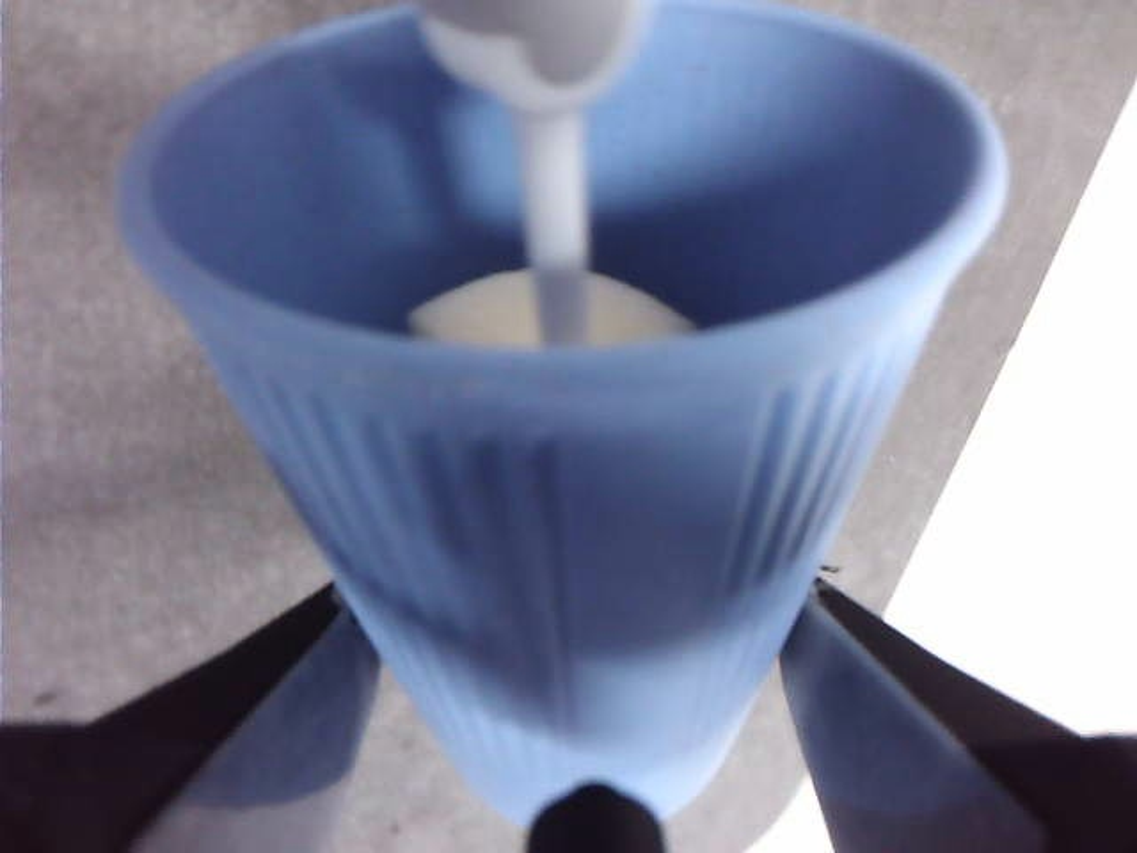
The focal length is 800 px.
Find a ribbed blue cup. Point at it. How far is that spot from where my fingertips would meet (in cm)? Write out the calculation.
Where the fingertips would meet: pixel (581, 578), depth ≈ 13.4 cm
Ribbed blue cup: pixel (574, 541), depth ≈ 6.8 cm
Ahead = object depth - fingertip depth = 6.8 - 13.4 = -6.6 cm
Right of the fingertips ≈ -0.1 cm
Down from the fingertips ≈ -1.6 cm
Distance = √(ahead² + right² + down²) = √((-6.6)² + (-0.1)² + (-1.6)²) = 6.8 cm
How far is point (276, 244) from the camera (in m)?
0.093
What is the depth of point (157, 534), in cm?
20.7
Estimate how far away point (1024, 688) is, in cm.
65.6
